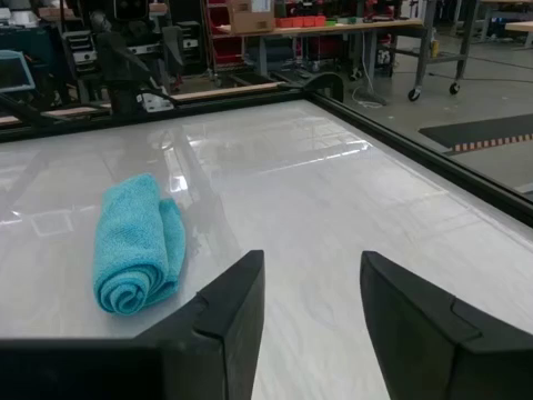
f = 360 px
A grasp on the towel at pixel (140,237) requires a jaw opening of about 8 cm.
